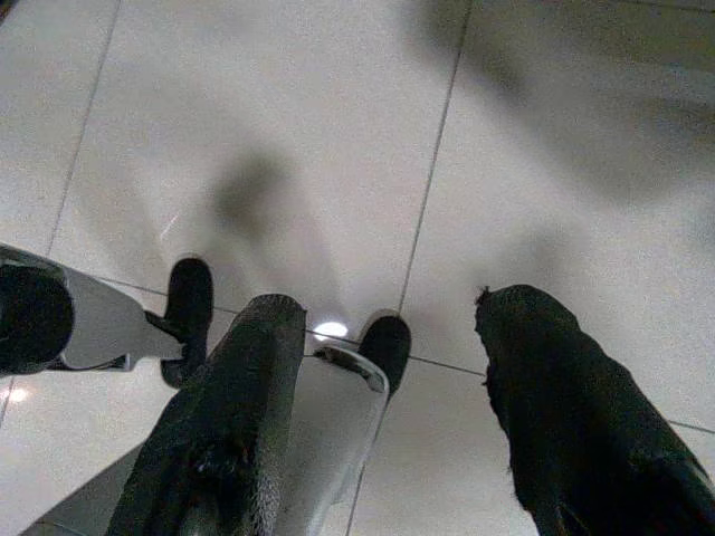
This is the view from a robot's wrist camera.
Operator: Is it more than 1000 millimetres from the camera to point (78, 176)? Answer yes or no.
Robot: no
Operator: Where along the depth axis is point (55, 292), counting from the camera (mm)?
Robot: About 365 millimetres from the camera.
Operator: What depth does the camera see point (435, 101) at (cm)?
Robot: Point (435, 101) sits about 66.4 centimetres away.
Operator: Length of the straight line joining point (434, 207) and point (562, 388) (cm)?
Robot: ~59.5 centimetres
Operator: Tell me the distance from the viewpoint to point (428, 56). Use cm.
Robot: It's 67.2 centimetres away.
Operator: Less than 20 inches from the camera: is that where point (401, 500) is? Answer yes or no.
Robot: no
